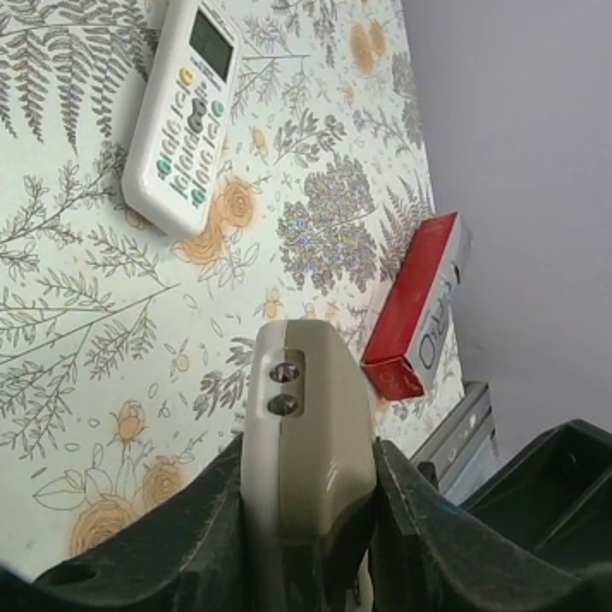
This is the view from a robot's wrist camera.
(1) What's the camera's distance to the red box? (Unit: cm) Format: JSON
Solution: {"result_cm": 54.0}
(2) Quick check: width of the red box? (Unit: cm) Format: JSON
Solution: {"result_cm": 5.3}
(3) Say the depth of the slimmer remote. (Unit: cm) Format: JSON
Solution: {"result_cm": 33.0}
(4) Taking depth into account, what's the distance between the red box @ (x=415, y=306) and the slimmer remote @ (x=186, y=109)? (Unit: cm) Format: JSON
Solution: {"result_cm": 26.4}
